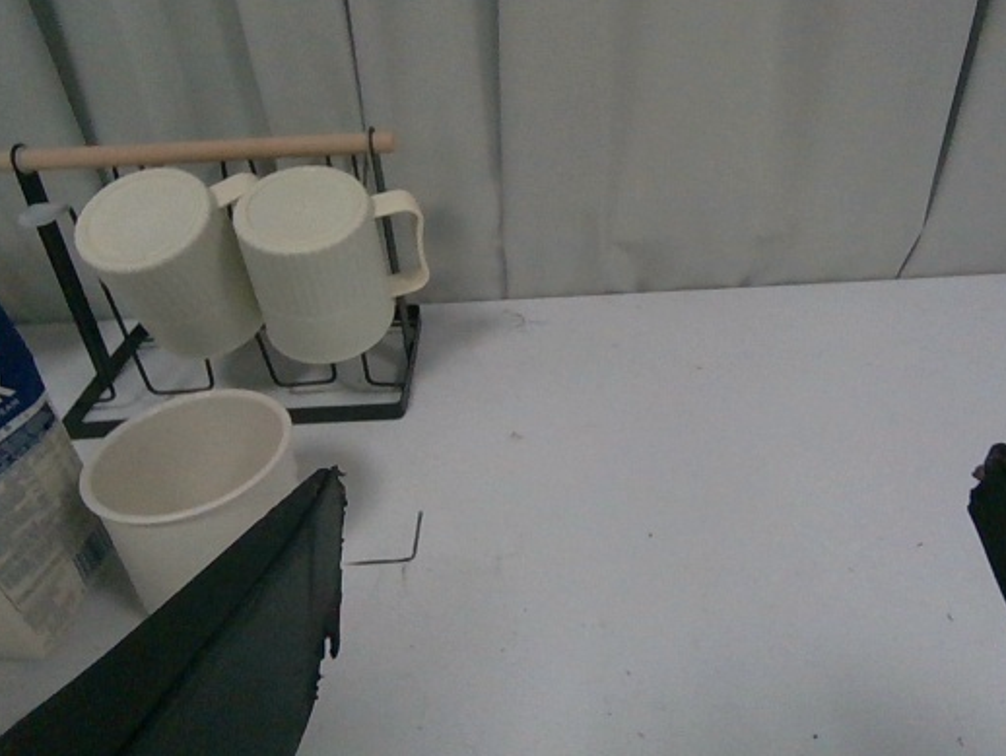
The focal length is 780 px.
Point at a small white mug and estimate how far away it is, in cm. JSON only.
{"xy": [152, 232], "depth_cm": 42.5}
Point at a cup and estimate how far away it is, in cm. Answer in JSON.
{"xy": [191, 473], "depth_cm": 41.6}
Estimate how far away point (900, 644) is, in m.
0.372
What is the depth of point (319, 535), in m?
0.090
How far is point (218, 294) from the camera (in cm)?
45.4
